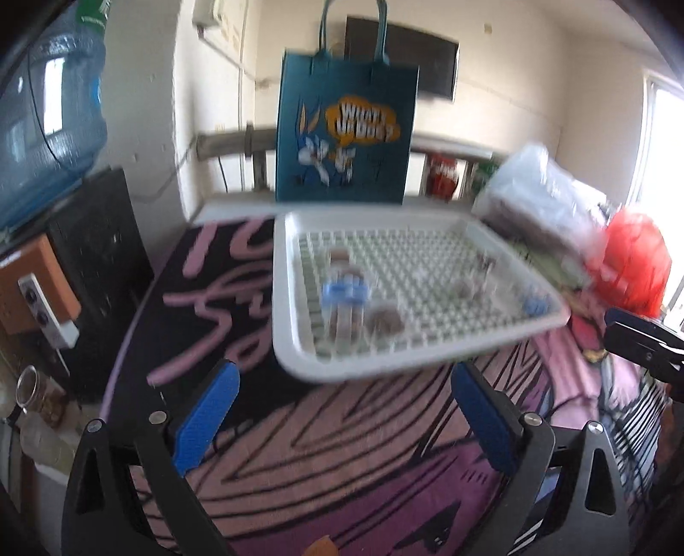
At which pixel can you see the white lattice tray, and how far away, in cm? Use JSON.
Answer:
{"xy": [299, 355], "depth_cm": 16.6}

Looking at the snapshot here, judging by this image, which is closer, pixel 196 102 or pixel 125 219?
pixel 125 219

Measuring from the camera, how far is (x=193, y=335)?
20.9cm

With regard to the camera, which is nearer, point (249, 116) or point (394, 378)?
point (394, 378)

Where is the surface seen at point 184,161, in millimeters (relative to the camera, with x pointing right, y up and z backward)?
(-289, 228, -376)

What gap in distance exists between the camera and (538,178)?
36.5cm

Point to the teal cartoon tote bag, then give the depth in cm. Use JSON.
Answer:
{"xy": [346, 133], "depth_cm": 42.8}

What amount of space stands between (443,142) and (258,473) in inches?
27.71

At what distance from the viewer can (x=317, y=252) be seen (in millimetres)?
314

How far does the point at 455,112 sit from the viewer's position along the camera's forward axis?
4.595ft

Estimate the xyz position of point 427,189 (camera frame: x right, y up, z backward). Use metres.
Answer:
(0.200, 0.232, -0.573)

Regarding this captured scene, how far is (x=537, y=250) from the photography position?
408 millimetres

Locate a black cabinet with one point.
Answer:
(96, 265)

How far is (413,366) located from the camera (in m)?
0.166

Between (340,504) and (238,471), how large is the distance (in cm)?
6.7

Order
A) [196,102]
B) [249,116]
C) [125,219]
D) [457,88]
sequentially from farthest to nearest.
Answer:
[457,88] → [249,116] → [196,102] → [125,219]

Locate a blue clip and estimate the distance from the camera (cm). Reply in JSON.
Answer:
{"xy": [344, 291], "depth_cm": 23.2}

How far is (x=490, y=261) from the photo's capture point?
1.006 feet

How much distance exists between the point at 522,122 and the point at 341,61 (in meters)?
2.056

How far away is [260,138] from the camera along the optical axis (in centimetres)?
45.4

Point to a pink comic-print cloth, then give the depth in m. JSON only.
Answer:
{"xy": [342, 462], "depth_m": 0.142}

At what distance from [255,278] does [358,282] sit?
11.9 centimetres

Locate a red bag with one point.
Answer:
[633, 261]
